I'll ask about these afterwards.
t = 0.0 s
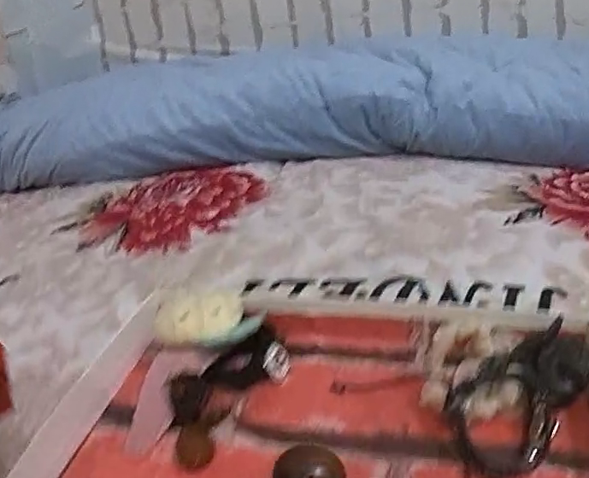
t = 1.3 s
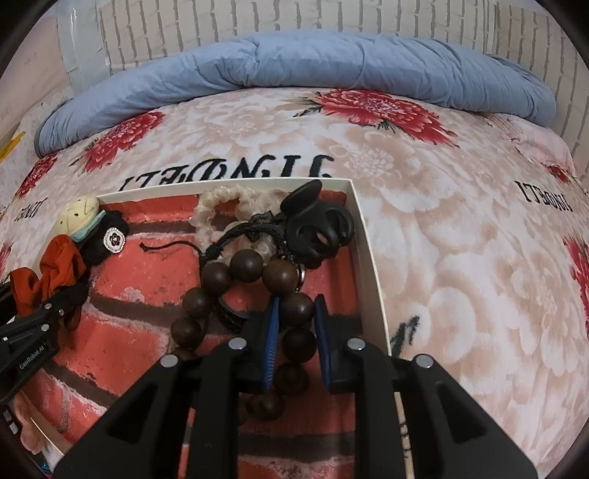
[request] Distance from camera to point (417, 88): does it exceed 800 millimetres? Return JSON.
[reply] {"estimate": false}
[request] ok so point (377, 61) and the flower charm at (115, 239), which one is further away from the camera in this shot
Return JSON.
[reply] {"estimate": "point (377, 61)"}
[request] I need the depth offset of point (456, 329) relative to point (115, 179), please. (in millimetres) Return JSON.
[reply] {"estimate_mm": -127}
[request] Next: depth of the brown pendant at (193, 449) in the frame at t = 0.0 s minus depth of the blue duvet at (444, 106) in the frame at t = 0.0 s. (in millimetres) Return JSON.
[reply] {"estimate_mm": -398}
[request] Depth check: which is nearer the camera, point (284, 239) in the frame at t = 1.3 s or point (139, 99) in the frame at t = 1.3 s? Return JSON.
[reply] {"estimate": "point (284, 239) in the frame at t = 1.3 s"}
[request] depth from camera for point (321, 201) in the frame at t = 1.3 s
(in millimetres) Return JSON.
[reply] {"estimate_mm": 145}
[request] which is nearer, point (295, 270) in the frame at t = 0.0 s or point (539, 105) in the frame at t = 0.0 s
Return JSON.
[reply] {"estimate": "point (295, 270) in the frame at t = 0.0 s"}
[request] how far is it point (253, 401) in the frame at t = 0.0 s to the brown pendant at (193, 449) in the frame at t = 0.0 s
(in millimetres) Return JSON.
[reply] {"estimate_mm": 57}
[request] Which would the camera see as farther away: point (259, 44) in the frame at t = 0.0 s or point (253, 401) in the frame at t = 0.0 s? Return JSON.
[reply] {"estimate": "point (259, 44) in the frame at t = 0.0 s"}
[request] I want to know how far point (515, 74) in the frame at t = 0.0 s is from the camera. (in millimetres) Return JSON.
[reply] {"estimate_mm": 690}
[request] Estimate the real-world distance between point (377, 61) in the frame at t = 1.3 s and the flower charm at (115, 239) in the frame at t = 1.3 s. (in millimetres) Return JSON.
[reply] {"estimate_mm": 581}
